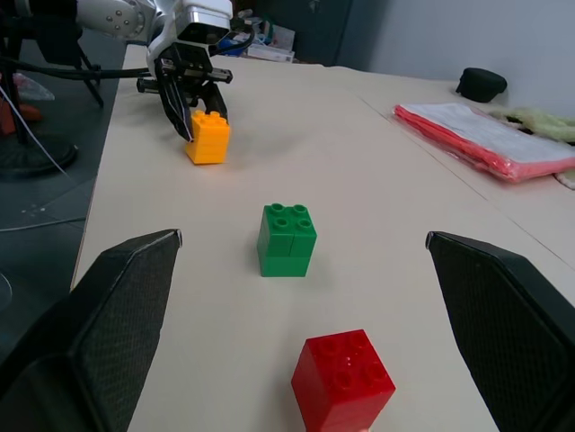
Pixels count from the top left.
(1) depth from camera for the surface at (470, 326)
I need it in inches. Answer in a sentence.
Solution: In camera coordinates, the surface at (470, 326) has a depth of 3.1 in.
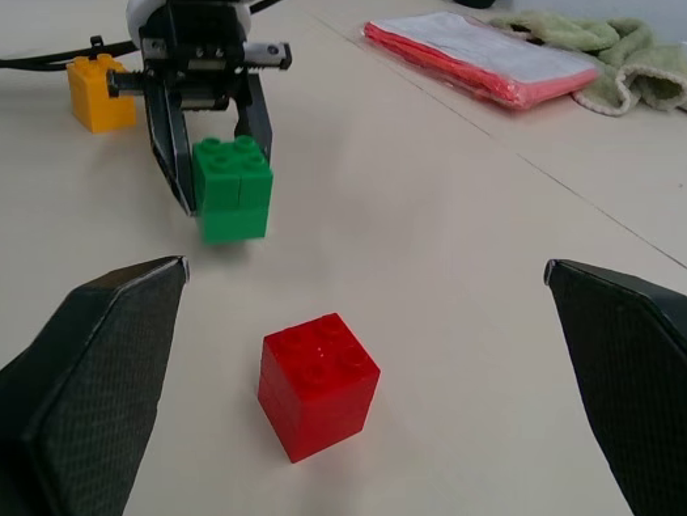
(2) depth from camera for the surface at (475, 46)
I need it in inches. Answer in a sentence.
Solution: In camera coordinates, the surface at (475, 46) has a depth of 22.0 in.
